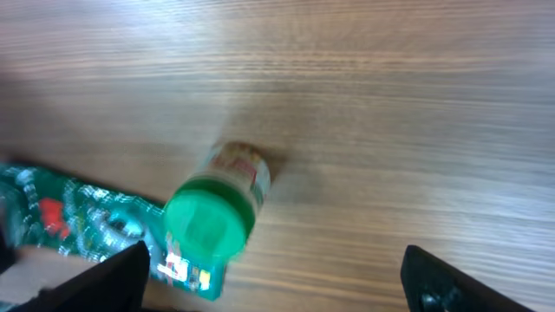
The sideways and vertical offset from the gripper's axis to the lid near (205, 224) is 2.0 inches to the left and 2.2 inches down.
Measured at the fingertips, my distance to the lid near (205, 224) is 4.6 inches.
